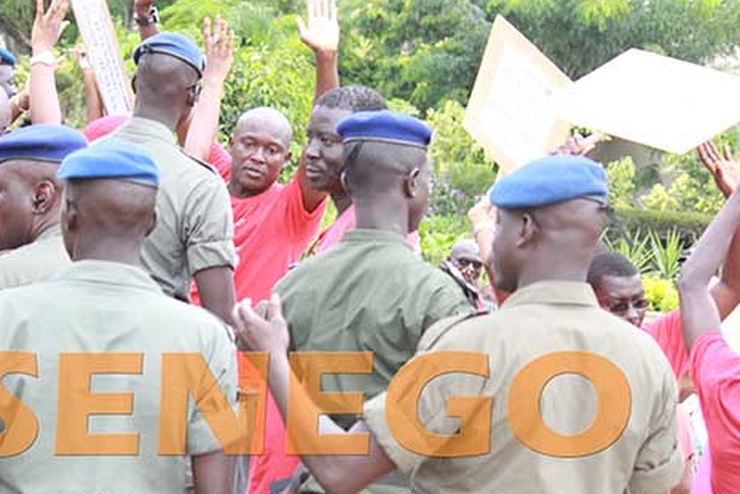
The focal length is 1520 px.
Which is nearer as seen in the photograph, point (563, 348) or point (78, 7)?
point (563, 348)

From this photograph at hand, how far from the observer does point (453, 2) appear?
92.1 feet

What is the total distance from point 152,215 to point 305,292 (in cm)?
62

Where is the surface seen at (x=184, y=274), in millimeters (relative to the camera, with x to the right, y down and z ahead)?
(-611, 92, 4994)

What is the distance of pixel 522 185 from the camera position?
3.69 metres

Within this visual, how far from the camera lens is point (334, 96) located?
538 centimetres

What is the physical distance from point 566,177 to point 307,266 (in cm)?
99

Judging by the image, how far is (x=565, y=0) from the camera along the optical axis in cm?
2836

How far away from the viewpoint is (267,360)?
374 cm

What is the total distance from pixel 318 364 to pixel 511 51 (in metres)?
2.40

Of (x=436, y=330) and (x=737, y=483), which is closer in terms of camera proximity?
(x=436, y=330)

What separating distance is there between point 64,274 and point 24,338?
20 centimetres

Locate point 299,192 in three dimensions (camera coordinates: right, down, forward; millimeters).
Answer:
(-283, -219, 6062)

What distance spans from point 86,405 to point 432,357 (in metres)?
0.84

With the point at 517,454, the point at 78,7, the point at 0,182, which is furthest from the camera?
the point at 78,7

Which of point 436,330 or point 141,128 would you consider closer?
point 436,330

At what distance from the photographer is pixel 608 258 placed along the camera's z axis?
526cm

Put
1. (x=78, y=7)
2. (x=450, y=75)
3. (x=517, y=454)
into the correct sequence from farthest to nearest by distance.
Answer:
1. (x=450, y=75)
2. (x=78, y=7)
3. (x=517, y=454)

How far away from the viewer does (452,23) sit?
28189mm

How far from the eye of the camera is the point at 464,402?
3.56 m

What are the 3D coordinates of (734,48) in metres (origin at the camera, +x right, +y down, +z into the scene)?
(7.33, -3.99, 31.00)

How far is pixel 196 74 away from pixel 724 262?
6.22 feet

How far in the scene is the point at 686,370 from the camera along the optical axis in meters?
5.55
